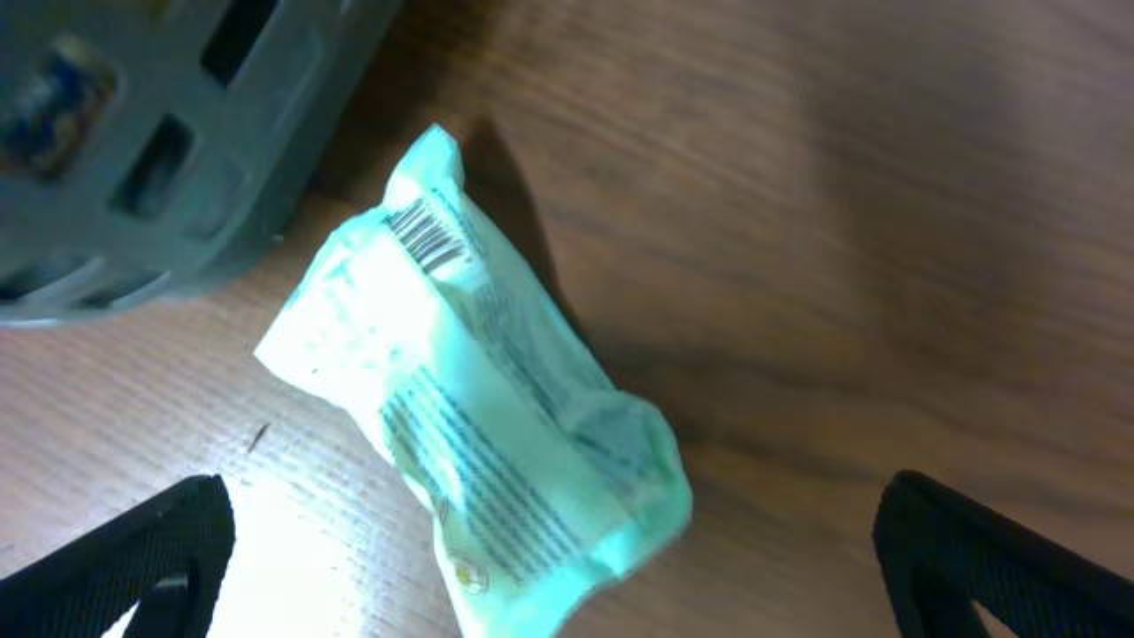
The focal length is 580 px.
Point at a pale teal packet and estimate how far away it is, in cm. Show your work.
Position in the image: (419, 334)
Edges: (339, 229), (608, 584)
Span in the image = √((608 - 339)² + (584 - 229)²) = 445 px
True span ≈ 11.5 cm
Distance = focal length · true span / span in the image = 580 · 11.5 / 445 = 15.0 cm
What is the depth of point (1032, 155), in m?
0.188
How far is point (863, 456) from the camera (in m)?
0.173
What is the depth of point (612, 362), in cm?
17.5
